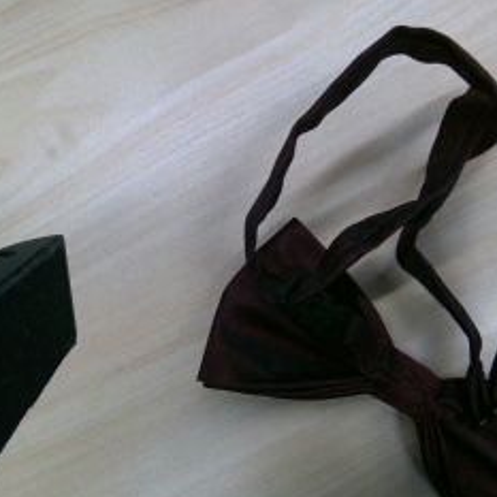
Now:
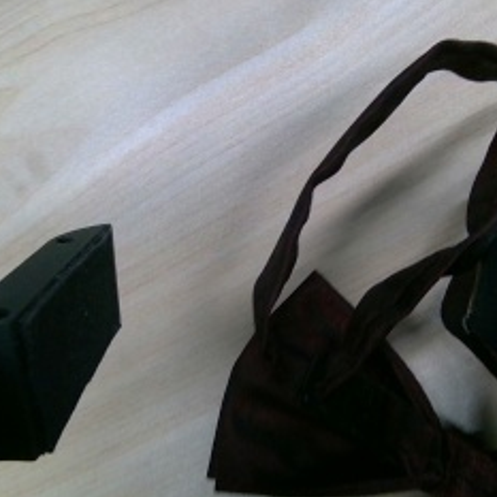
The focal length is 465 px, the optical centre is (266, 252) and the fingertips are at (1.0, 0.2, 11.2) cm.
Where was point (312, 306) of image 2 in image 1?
[292, 244]
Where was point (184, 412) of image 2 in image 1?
[182, 338]
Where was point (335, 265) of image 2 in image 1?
[312, 217]
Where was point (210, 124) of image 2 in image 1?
[211, 103]
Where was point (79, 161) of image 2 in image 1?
[102, 130]
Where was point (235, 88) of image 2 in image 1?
[233, 75]
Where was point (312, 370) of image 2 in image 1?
[288, 288]
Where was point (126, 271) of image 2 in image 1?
[137, 221]
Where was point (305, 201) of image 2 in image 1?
[289, 147]
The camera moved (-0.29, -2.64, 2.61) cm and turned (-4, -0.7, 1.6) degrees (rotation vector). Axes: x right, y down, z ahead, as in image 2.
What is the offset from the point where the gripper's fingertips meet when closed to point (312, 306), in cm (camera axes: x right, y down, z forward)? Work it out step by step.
Match in image 1: (292, 244)
Lens distortion: small
Corrected for the turn = (292, 244) rotated by (4, 0.7, -1.6) degrees = (297, 211)
Parallax in y = 211 − 306 = -95 px
Pixels from centre = 211 − 252 = -41 px
Depth = (focal length × move down − pixels from centre × move ahead) / parallax = (465 × (-2.64) − (-41) × 2.61) / (-95) = (-1227.6 − (-107.01)) / (-95) = -1120.59 / (-95) = 11.8 cm
Right of the camera = (x − centre x) × depth / focal length = (312 − 266) × 11.8 / 465 = 1.2 cm
Down from the camera = (y − centre y) × depth / focal length = (306 − 252) × 11.8 / 465 = 1.4 cm
Offset = (right, down, depth) − fingertips = (1.2, 1.4, 11.8) − (1.0, 0.2, 11.2) = (0.2, 1.2, 0.6) cm
If I closed now, would that point be between the fingertips? maybe
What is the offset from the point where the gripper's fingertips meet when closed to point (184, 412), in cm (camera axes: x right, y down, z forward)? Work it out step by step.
Match in image 1: (182, 338)
Lens distortion: small
Corrected for the turn = (182, 338) rotated by (4, 0.7, -1.6) degrees = (191, 307)
Parallax in y = 307 − 412 = -105 px
Pixels from centre = 307 − 252 = 55 px
Depth = (focal length × move down − pixels from centre × move ahead) / parallax = (465 × (-2.64) − 55 × 2.61) / (-105) = (-1227.6 − 143.55) / (-105) = -1371.15 / (-105) = 13.1 cm
Right of the camera = (x − centre x) × depth / focal length = (184 − 266) × 13.1 / 465 = -2.3 cm
Down from the camera = (y − centre y) × depth / focal length = (412 − 252) × 13.1 / 465 = 4.5 cm
Offset = (right, down, depth) − fingertips = (-2.3, 4.5, 13.1) − (1.0, 0.2, 11.2) = (-3.3, 4.3, 1.9) cm
If I closed now, would that point be between the fingertips? no
